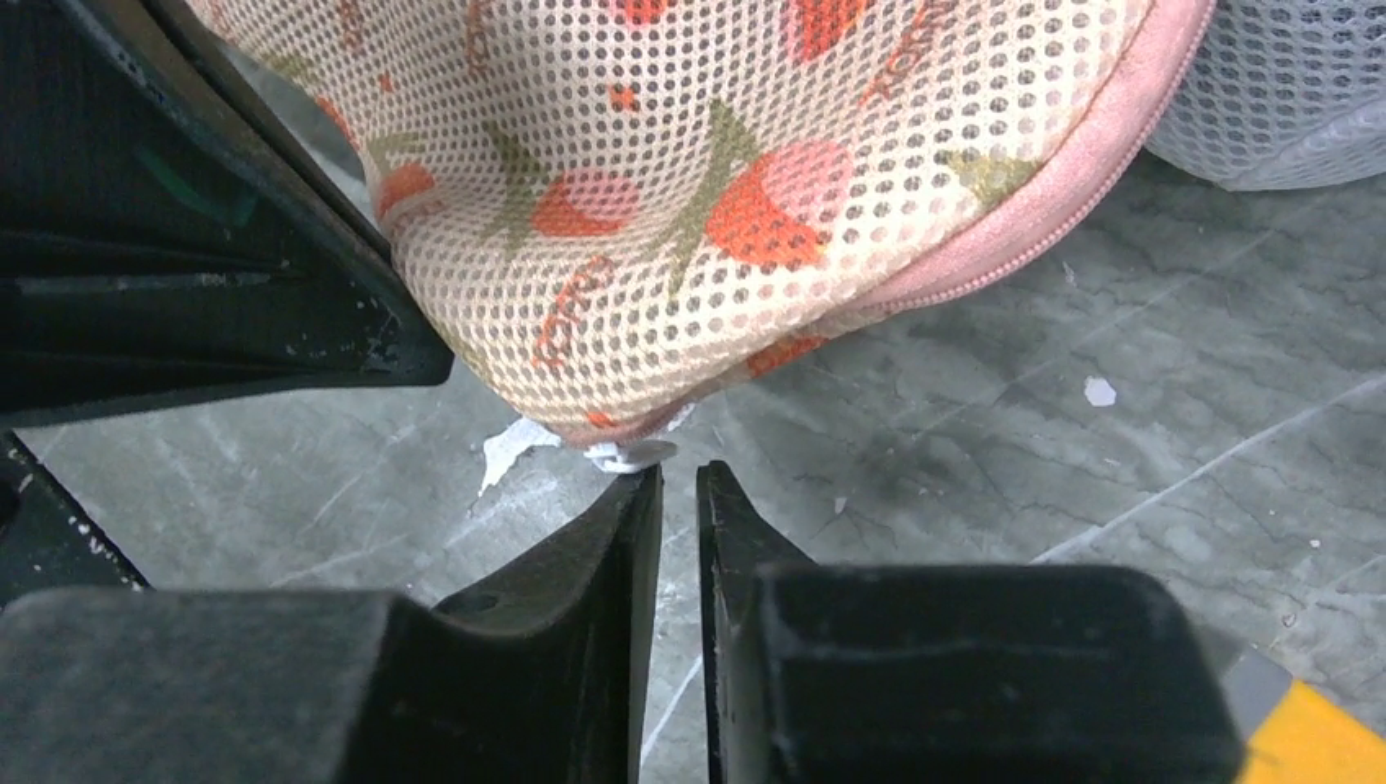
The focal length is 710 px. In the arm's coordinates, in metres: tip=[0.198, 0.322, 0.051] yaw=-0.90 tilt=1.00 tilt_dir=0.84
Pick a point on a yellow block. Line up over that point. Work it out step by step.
Yellow block: pixel (1311, 747)
Going straight down, the gripper lands at: (724, 475)
Offset right in the picture ≈ 0.122 m
Offset up in the picture ≈ -0.052 m
Picture right, in the arm's axes = (cos(yaw), sin(yaw)) = (cos(-0.90), sin(-0.90)) = (0.622, -0.783)
Picture up, in the arm's axes = (-sin(yaw), cos(yaw)) = (0.783, 0.622)
Move = offset right × picture right + offset up × picture up = 0.122 × (0.622, -0.783) + (-0.052) × (0.783, 0.622) = (0.035, -0.128) m
Goal = tip + move = (0.198, 0.322) + (0.035, -0.128) = (0.233, 0.194) m
Distance to move = √(0.035² + (-0.128)²) = 0.133 m
Lined up to begin with (within 0.02 m)? 0.133 ≥ 0.02, so no
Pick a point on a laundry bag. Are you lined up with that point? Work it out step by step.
Laundry bag: pixel (1272, 126)
Going straight down, the gripper lands at: (724, 475)
Offset right in the picture ≈ 0.117 m
Offset up in the picture ≈ 0.068 m
Picture right, in the arm's axes = (cos(yaw), sin(yaw)) = (cos(-0.90), sin(-0.90)) = (0.622, -0.783)
Picture up, in the arm's axes = (-sin(yaw), cos(yaw)) = (0.783, 0.622)
Move = offset right × picture right + offset up × picture up = 0.117 × (0.622, -0.783) + 0.068 × (0.783, 0.622) = (0.126, -0.049) m
Goal = tip + move = (0.198, 0.322) + (0.126, -0.049) = (0.324, 0.273) m
Distance to move = √(0.126² + (-0.049)²) = 0.135 m
Lined up (within 0.02 m)? 0.135 ≥ 0.02, so no
